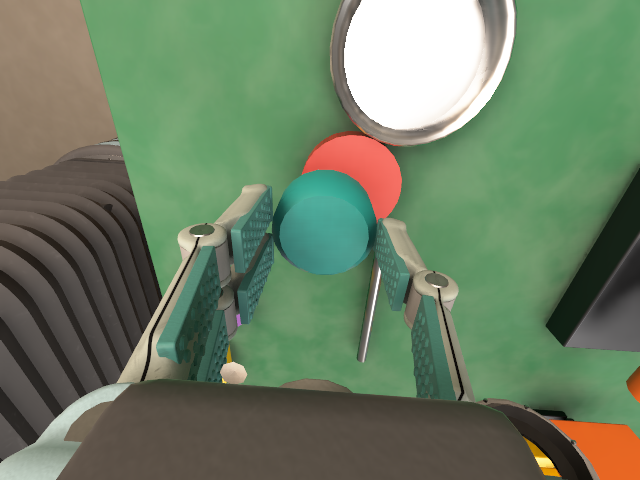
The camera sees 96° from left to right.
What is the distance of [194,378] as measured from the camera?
64mm

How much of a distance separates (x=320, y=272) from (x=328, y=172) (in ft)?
0.17

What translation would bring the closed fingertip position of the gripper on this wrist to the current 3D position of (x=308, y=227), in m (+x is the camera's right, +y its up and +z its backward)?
(-0.007, 0.009, -0.006)

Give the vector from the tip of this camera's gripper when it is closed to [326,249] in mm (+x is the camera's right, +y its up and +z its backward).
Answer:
(2, -2, -11)

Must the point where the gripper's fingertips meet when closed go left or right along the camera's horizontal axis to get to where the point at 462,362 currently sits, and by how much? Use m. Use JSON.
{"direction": "right", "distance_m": 0.036}

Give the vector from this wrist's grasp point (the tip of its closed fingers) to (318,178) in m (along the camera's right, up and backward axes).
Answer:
(-0.002, 0.033, -0.004)

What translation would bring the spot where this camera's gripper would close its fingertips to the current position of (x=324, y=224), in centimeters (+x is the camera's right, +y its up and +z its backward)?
(0.1, 1.1, -0.4)

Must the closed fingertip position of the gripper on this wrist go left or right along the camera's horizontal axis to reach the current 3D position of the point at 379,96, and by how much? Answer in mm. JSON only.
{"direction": "right", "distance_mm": 37}

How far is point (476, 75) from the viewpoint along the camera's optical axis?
17.5 cm

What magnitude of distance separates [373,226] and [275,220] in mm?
48

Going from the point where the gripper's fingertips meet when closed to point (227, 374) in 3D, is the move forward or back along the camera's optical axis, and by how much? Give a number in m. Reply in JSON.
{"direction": "back", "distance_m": 0.108}

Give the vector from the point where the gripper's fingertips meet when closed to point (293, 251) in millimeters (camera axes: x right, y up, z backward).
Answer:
(-15, -3, -12)

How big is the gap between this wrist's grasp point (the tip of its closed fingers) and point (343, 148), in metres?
0.08

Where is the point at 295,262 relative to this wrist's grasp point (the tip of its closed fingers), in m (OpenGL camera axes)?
(-0.014, -0.008, -0.016)

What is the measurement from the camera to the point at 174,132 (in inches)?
7.97

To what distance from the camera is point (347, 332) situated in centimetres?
29.1

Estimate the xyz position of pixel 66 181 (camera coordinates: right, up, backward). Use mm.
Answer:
(-507, 117, -571)

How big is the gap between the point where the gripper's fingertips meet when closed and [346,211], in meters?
0.02

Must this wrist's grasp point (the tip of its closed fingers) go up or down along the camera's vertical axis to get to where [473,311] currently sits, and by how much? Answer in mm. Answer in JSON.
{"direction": "down", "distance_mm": 65}

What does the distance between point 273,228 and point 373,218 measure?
50mm
